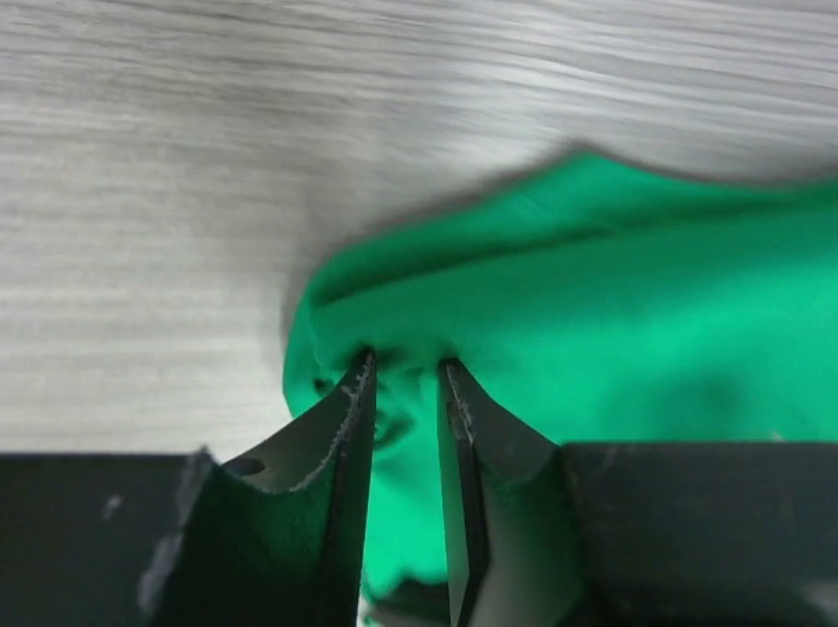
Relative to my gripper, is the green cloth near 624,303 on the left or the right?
Right
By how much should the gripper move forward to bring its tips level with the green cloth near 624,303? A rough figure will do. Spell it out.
Nineteen millimetres
